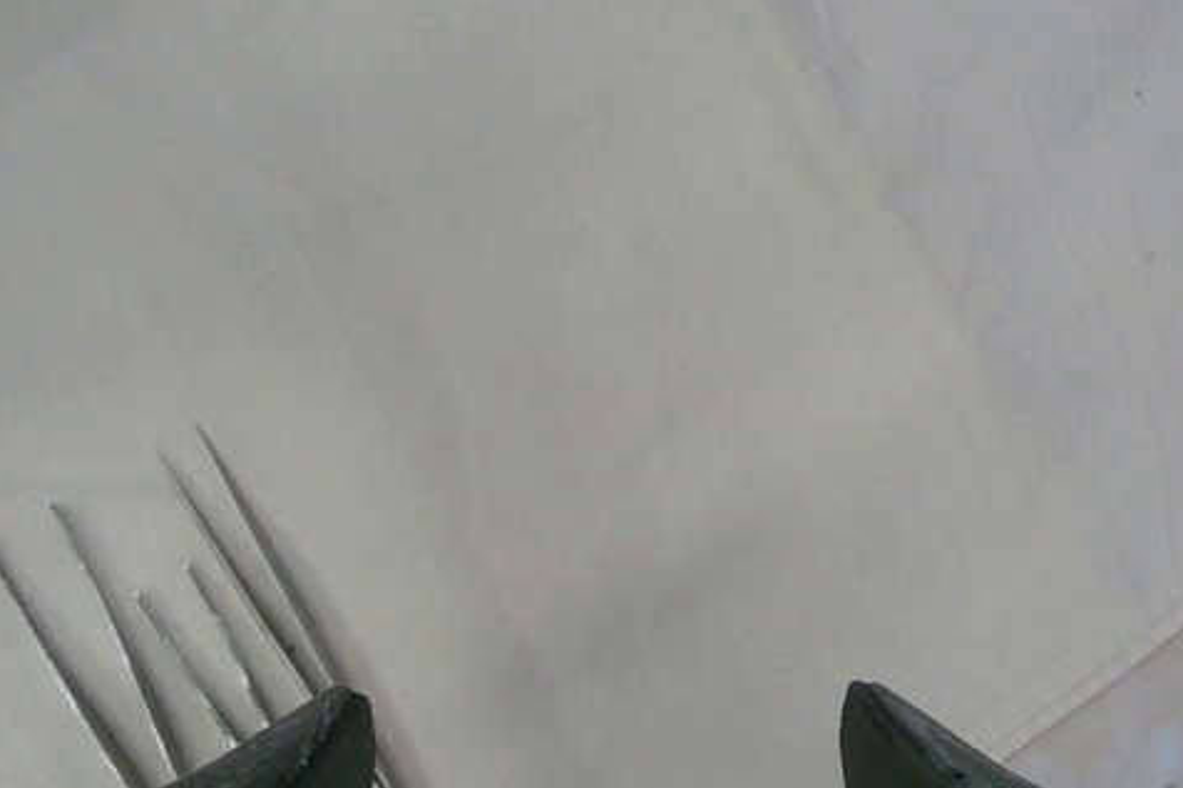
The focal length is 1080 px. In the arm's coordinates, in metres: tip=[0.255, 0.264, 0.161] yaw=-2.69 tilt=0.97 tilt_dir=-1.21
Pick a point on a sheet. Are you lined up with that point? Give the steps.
Sheet: pixel (575, 252)
Going straight down, the gripper lands at: (545, 682)
Gap right in the picture ≈ 0.006 m
Gap up in the picture ≈ 0.118 m
Picture right, in the arm's axes = (cos(yaw), sin(yaw)) = (cos(-2.69), sin(-2.69)) = (-0.900, -0.436)
Picture up, in the arm's axes = (-sin(yaw), cos(yaw)) = (0.436, -0.900)
Move = gap right × picture right + gap up × picture up = 0.006 × (-0.900, -0.436) + 0.118 × (0.436, -0.900) = (0.046, -0.109) m
Goal = tip + move = (0.255, 0.264) + (0.046, -0.109) = (0.301, 0.155) m
Distance to move = √(0.046² + (-0.109)²) = 0.118 m
Lined up (within 0.02 m)? 0.118 ≥ 0.02, so no
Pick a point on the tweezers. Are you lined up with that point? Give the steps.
Tweezers: pixel (229, 632)
Going straight down, the gripper lands at: (545, 682)
Gap right in the picture ≈ -0.083 m
Gap up in the picture ≈ 0.012 m
Picture right, in the arm's axes = (cos(yaw), sin(yaw)) = (cos(-2.69), sin(-2.69)) = (-0.900, -0.436)
Picture up, in the arm's axes = (-sin(yaw), cos(yaw)) = (0.436, -0.900)
Move = gap right × picture right + gap up × picture up = -0.083 × (-0.900, -0.436) + 0.012 × (0.436, -0.900) = (0.080, 0.025) m
Goal = tip + move = (0.255, 0.264) + (0.080, 0.025) = (0.335, 0.289) m
Distance to move = √(0.080² + 0.025²) = 0.084 m
Lined up (within 0.02 m)? 0.084 ≥ 0.02, so no
